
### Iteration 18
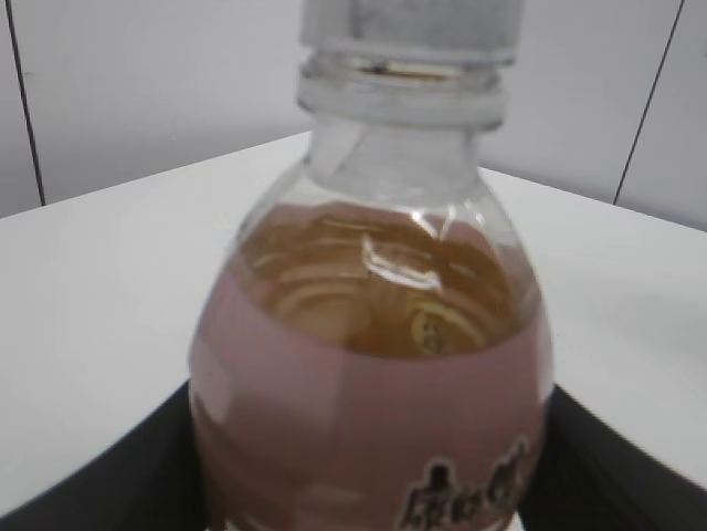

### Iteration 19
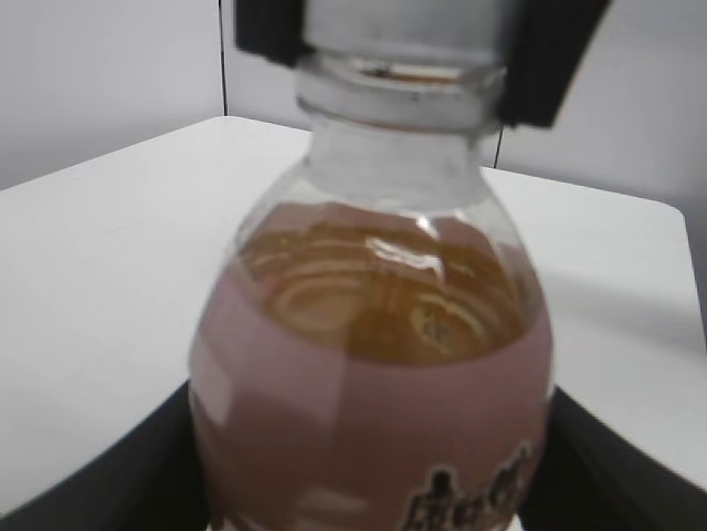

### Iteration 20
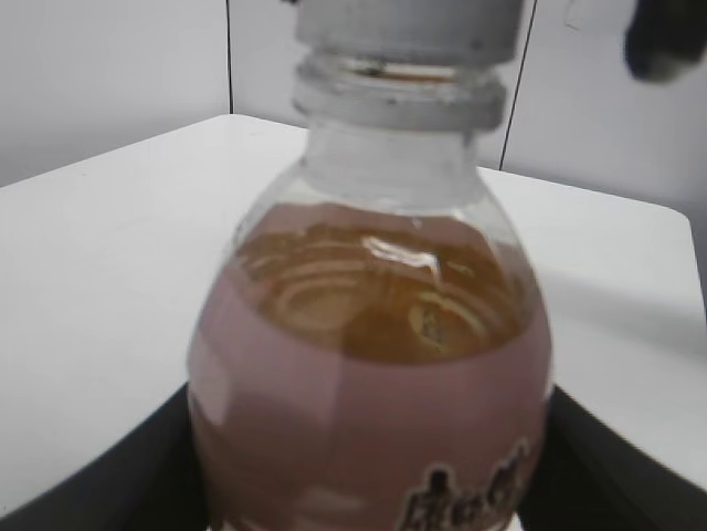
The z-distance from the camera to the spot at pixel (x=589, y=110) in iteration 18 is 551 millimeters.
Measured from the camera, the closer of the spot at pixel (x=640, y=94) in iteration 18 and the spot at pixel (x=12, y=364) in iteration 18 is the spot at pixel (x=12, y=364) in iteration 18.
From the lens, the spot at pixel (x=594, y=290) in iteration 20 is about 390 millimeters away.
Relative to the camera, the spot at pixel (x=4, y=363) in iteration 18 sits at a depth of 283 millimeters.
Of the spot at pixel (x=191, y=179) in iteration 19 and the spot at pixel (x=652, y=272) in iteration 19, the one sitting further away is the spot at pixel (x=191, y=179) in iteration 19.
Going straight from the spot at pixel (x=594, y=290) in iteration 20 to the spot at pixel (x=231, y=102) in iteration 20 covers 521 millimeters.
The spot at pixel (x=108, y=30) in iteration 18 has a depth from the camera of 468 millimeters.
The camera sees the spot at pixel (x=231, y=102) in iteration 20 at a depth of 719 millimeters.
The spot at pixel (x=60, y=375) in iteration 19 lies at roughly 276 millimeters from the camera.
